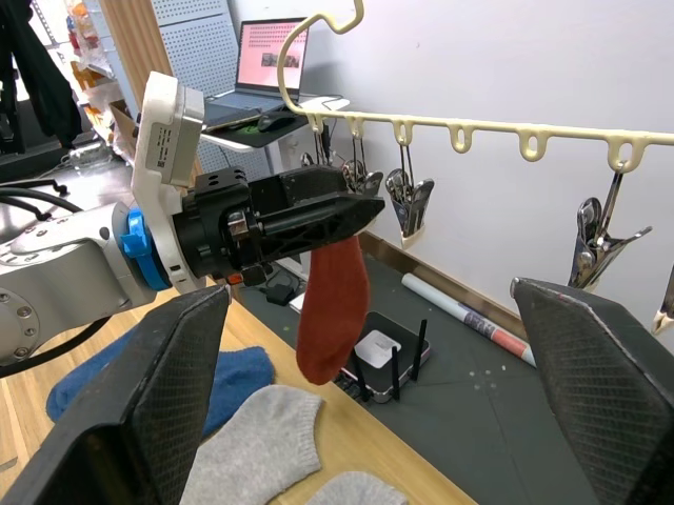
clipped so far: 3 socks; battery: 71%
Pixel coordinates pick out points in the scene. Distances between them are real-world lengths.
What is the distance between point 259,378 and point 153,389, measured point to point? A rough figure will do.
Answer:
352 millimeters
I want to know how far the rust-red sock @ 333,316 is from the camera. A rough figure will do.
Answer:
315 millimeters
The rust-red sock @ 333,316 from point 428,271, distance? A rough figure will do.
Answer:
1142 millimeters
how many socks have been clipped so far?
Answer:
3 socks have been clipped so far.
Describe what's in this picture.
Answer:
A robot arm's black gripper holds up a piece of clothing near a pale yellow hanging rack with metal clips, with more fabric items on a wooden table below and an open laptop in the background.
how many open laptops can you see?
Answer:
one laptop
